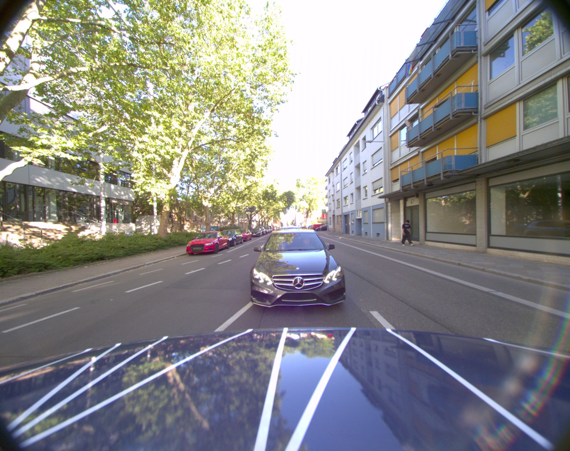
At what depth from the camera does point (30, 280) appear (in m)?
6.66

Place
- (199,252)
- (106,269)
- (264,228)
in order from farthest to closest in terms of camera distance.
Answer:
(264,228) → (199,252) → (106,269)

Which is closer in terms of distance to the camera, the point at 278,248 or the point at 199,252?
the point at 278,248

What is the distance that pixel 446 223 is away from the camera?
12.8 metres

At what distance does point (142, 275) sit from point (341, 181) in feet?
101

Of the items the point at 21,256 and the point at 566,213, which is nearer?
the point at 21,256

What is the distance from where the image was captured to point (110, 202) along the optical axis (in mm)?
24470

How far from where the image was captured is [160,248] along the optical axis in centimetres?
1354

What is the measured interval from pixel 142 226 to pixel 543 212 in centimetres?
4915

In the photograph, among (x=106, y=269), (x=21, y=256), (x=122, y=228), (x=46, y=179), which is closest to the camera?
(x=21, y=256)

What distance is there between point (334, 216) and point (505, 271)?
3381 cm

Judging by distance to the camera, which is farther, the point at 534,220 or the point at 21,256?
the point at 534,220

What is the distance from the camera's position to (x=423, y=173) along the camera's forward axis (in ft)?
35.3

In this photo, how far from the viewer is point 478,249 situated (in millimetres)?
9147

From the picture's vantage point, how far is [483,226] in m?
8.91

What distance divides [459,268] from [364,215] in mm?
16154

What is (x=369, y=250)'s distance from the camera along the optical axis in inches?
516

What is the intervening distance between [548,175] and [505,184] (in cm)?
131

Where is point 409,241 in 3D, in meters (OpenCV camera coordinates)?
(7.96, 0.89, 12.93)

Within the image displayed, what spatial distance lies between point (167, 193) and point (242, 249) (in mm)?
6378

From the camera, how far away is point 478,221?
9.12 metres

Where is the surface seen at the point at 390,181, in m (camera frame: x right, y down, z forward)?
(8.83, -3.94, 16.96)

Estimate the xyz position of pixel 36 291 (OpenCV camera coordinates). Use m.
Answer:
(-7.31, 1.85, 5.86)
